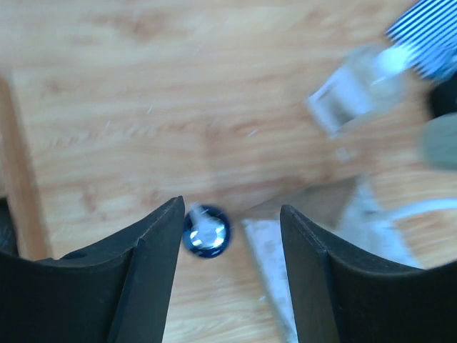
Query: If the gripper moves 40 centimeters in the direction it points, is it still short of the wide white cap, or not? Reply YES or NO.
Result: NO
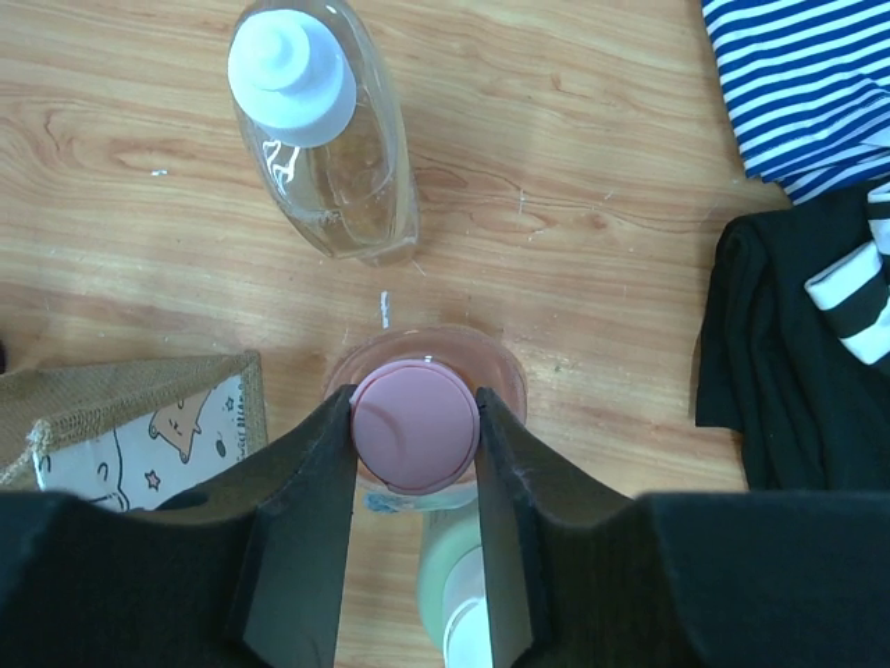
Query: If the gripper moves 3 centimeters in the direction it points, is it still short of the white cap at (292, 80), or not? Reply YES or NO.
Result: YES
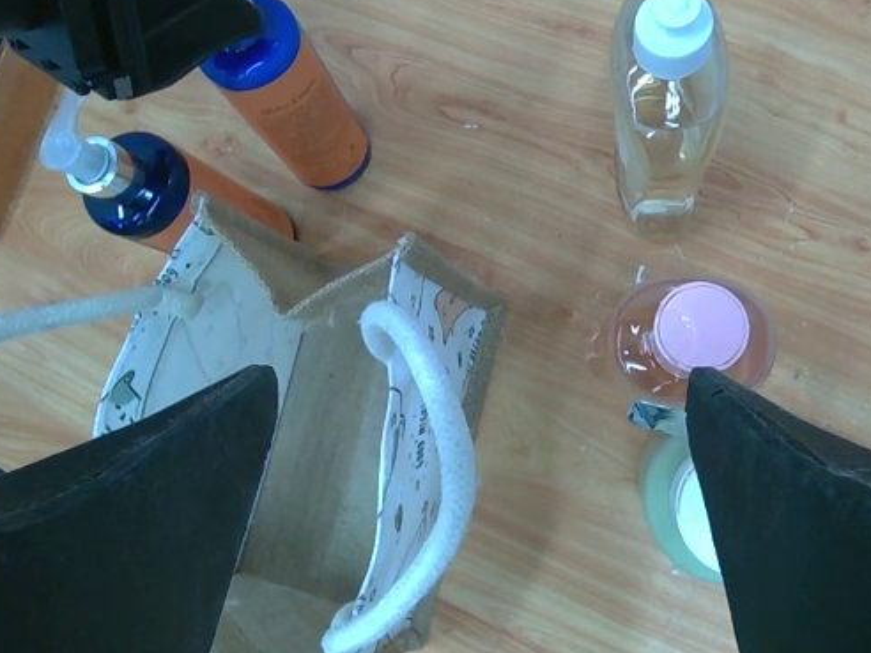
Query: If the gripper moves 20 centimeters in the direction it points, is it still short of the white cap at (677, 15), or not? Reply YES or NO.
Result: NO
